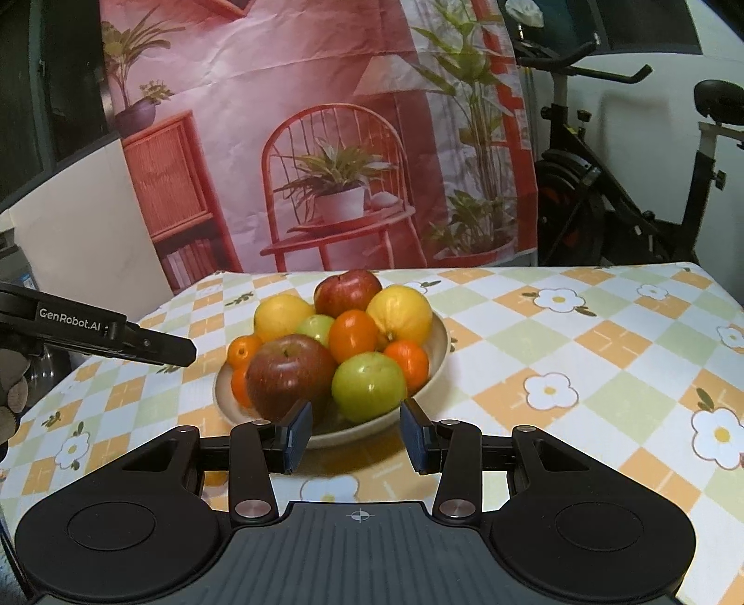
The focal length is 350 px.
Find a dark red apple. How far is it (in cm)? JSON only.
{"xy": [288, 373], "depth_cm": 20.9}
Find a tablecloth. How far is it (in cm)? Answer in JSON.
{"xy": [581, 354], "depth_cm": 23.3}
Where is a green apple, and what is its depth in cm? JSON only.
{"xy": [368, 384], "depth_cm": 20.1}
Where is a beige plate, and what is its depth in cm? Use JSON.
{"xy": [440, 359], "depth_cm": 24.6}
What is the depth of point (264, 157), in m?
0.797
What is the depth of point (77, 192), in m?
0.873
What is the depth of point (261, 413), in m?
0.220
